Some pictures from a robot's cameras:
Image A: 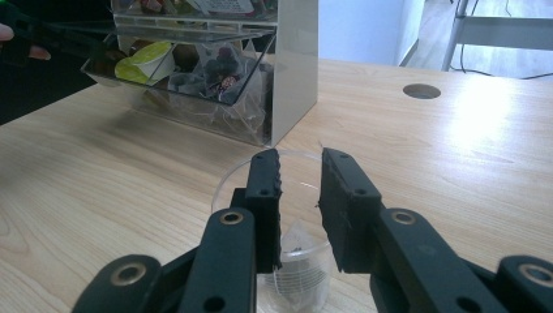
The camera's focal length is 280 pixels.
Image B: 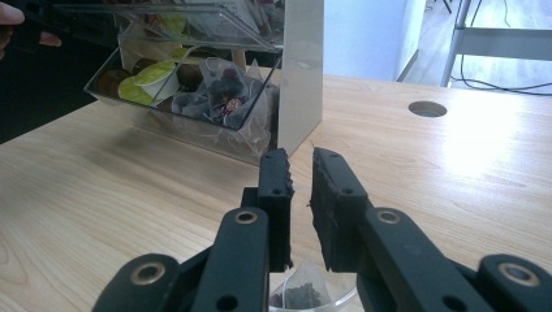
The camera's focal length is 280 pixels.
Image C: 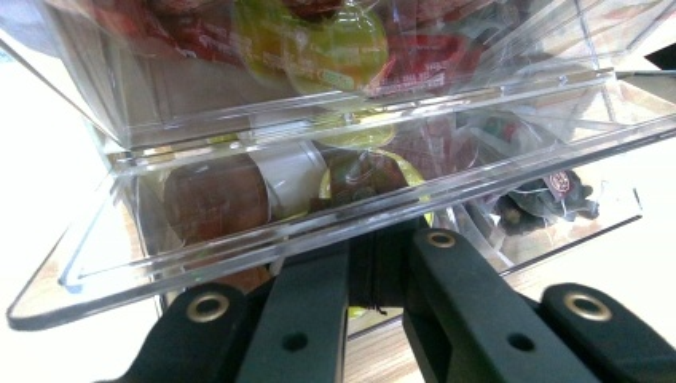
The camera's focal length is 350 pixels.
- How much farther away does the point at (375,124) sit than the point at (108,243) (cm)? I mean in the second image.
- 12.5 centimetres
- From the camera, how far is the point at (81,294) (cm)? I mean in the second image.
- 21.9 centimetres
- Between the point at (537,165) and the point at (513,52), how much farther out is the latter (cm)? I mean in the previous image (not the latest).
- 116.1 centimetres
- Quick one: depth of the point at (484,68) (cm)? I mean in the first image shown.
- 182.8 centimetres
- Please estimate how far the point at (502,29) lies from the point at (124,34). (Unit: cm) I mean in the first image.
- 178.6 centimetres
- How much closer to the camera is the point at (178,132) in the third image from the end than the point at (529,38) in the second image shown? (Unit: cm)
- 101.9 centimetres
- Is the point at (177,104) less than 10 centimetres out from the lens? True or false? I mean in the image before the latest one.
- False
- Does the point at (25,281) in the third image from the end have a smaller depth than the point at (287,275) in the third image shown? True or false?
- False
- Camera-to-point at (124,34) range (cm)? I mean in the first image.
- 39.3 centimetres
